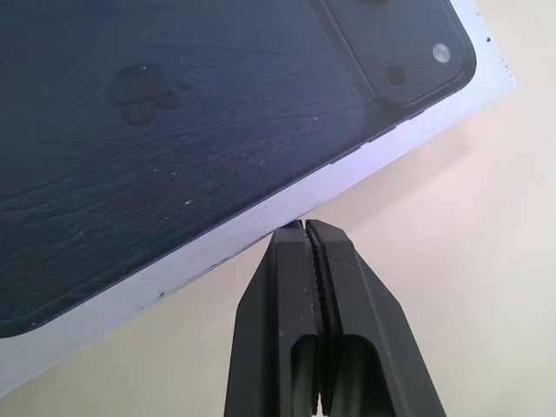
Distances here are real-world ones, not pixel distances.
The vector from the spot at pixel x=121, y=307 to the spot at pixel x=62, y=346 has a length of 0.015 m.
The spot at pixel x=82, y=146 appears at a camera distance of 0.084 m.
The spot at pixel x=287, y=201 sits 0.094 m from the camera.
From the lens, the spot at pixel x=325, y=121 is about 0.100 m away.
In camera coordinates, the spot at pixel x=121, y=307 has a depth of 0.082 m.
